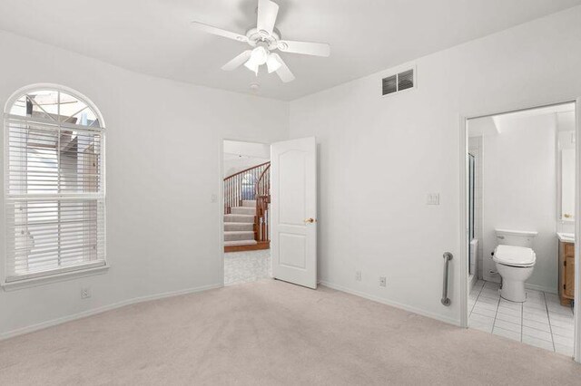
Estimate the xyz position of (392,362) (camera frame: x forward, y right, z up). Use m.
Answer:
(2.21, 0.78, -1.29)

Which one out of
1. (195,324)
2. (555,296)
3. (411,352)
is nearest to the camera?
(411,352)

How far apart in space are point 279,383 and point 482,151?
421 cm

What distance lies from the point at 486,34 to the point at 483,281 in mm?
3344

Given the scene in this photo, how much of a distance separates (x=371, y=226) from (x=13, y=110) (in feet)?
12.5

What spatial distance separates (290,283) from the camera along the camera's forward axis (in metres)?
4.20

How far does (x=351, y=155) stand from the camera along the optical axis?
12.3ft

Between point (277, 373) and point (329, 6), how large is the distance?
274 cm

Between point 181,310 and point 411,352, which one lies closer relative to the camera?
point 411,352

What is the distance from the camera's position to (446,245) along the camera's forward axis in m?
2.90

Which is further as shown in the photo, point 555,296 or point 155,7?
point 555,296

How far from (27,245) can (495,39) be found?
468 cm

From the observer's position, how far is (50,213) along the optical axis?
9.42 ft

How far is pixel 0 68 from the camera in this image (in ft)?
8.38

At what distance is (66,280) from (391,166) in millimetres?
3625

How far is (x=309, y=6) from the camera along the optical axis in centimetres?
219

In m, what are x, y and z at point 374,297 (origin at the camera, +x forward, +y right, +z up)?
(3.47, 1.01, -1.26)

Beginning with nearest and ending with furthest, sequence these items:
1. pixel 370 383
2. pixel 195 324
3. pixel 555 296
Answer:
pixel 370 383 → pixel 195 324 → pixel 555 296

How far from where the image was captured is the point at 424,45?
280 centimetres

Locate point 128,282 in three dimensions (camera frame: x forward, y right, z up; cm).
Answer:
(334, -187, -103)

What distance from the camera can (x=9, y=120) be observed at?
2637mm

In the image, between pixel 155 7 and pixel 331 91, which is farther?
pixel 331 91

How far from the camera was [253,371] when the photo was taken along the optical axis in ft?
6.91
